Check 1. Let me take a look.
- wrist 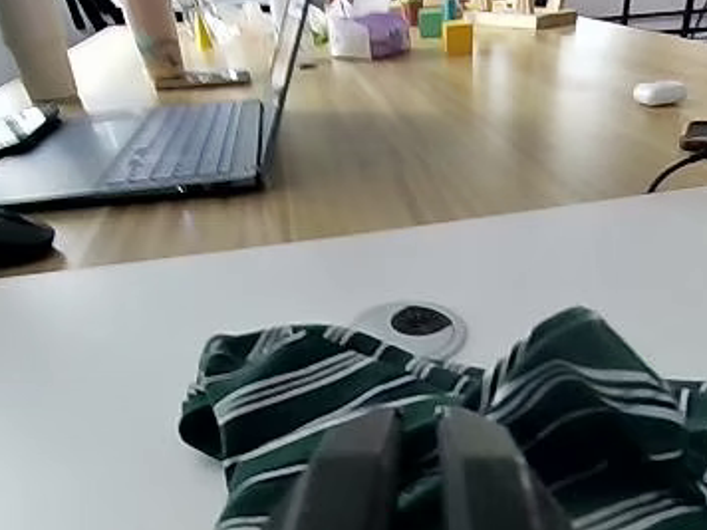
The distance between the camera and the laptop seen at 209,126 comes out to 601 millimeters.
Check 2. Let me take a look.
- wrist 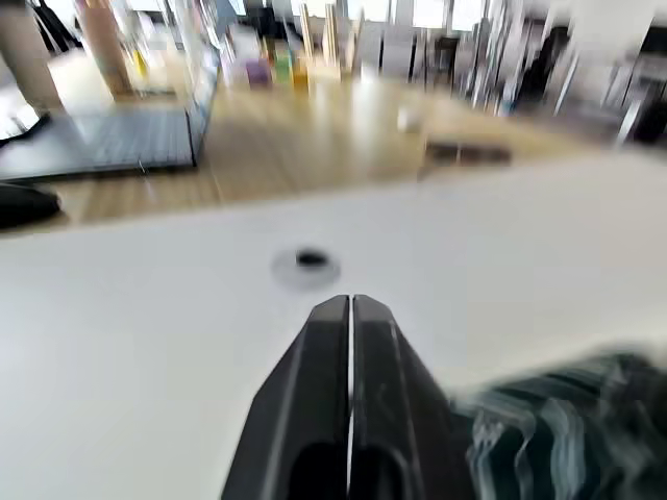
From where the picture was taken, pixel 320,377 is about 63 millimeters away.
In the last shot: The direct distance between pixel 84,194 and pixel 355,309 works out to 410 millimeters.
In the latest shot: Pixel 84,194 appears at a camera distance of 353 millimeters.
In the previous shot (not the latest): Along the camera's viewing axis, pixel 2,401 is 244 millimeters out.
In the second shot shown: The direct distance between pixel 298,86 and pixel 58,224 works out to 713 millimeters.
